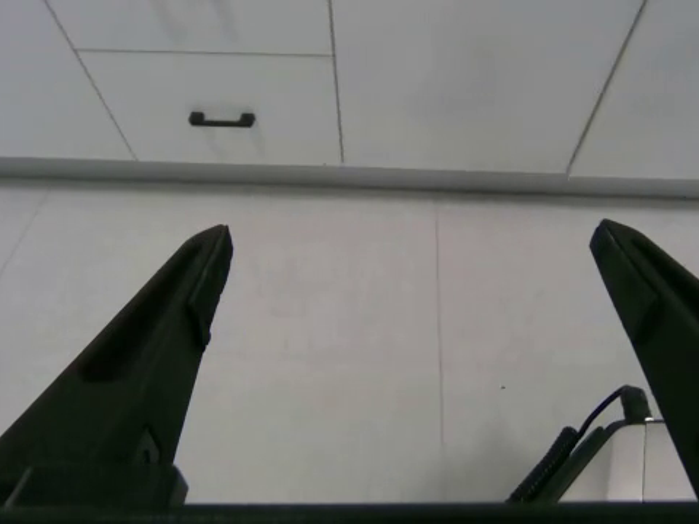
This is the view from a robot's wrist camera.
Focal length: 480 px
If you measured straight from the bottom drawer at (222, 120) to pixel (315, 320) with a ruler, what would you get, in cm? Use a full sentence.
Pixel (315, 320) lies at a distance from the bottom drawer at (222, 120) of about 33.8 cm.
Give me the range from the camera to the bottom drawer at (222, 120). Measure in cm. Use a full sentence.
The bottom drawer at (222, 120) is at a depth of 72.6 cm.
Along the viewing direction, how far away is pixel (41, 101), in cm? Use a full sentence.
From where the picture was taken, pixel (41, 101) is about 73.4 cm away.
